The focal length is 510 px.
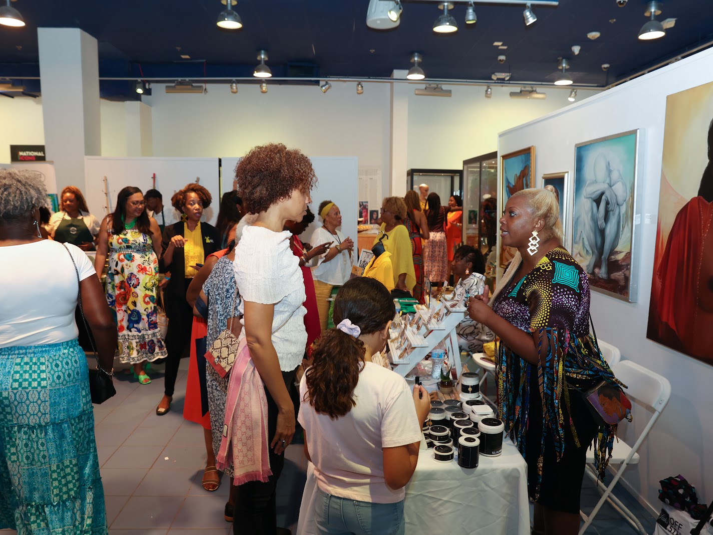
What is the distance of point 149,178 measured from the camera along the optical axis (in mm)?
6757

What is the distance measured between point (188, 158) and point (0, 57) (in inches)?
225

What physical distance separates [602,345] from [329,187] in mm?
4271

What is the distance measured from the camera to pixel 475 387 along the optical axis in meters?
2.28

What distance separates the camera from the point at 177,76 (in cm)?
974

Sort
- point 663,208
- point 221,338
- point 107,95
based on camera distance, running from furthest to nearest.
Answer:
1. point 107,95
2. point 663,208
3. point 221,338

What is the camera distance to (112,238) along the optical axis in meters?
4.52

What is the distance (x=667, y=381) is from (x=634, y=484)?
88 cm

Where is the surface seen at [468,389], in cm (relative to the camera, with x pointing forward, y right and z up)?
(229, 51, -55)

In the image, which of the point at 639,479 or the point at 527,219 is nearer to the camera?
the point at 527,219

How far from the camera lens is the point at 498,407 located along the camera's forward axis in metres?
2.22

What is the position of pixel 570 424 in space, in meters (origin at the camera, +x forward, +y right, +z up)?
(1.92, 0.81, -0.60)

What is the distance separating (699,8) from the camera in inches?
252

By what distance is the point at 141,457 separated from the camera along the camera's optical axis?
344cm

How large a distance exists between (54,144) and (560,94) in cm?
968

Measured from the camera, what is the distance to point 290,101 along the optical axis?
10856 millimetres

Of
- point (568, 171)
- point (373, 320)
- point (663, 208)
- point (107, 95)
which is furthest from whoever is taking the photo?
point (107, 95)

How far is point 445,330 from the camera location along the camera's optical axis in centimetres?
241

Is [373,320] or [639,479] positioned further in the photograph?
[639,479]

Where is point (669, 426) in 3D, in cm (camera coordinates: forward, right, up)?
(262, 163, -83)

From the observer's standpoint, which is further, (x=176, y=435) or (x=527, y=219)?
(x=176, y=435)

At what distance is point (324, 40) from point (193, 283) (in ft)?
21.6

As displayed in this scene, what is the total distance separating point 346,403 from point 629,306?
2.23 meters
